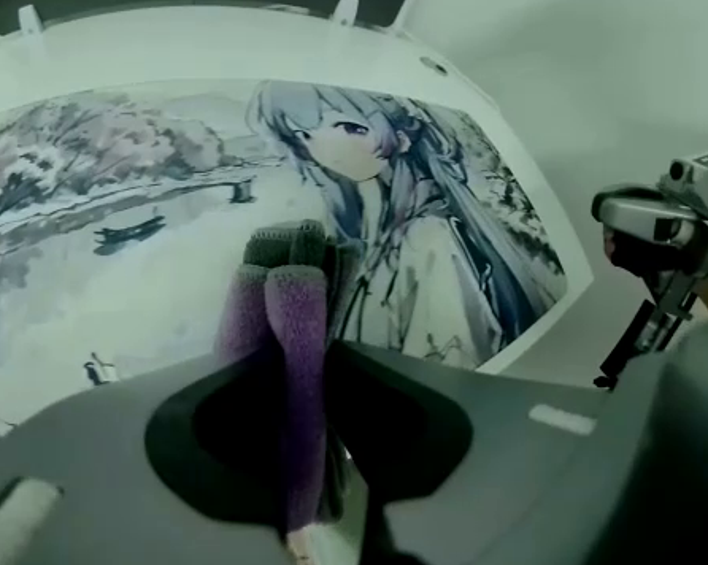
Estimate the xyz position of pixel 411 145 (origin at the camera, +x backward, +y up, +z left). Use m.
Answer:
(-0.225, 0.139, -0.066)

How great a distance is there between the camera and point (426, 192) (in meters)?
0.21

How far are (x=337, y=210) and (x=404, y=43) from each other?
510 millimetres

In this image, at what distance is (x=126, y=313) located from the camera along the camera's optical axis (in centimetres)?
9.1

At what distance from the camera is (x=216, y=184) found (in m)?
0.13

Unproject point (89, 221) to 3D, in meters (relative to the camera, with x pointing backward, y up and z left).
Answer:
(-0.086, 0.028, 0.155)

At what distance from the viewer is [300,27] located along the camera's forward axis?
0.783ft

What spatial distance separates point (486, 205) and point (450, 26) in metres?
0.67

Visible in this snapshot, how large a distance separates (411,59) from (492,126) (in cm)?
19.5

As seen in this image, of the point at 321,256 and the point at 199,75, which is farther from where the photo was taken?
the point at 199,75

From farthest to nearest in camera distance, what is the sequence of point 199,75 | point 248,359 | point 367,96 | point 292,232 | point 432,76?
point 432,76 > point 367,96 > point 199,75 > point 292,232 > point 248,359

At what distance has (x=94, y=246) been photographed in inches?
3.40

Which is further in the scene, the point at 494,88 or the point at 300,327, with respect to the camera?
the point at 494,88

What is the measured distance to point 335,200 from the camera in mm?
164

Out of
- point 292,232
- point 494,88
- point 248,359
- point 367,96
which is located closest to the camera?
point 248,359

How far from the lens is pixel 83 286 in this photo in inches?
3.17

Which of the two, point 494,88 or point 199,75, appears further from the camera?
point 494,88

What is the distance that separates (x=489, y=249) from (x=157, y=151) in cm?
29.3

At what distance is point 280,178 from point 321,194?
3.2cm

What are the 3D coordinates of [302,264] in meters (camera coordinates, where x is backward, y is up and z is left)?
(-0.103, 0.008, 0.022)

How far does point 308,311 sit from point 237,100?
0.20 metres

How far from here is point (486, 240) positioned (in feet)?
0.74

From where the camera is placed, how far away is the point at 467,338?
180 mm
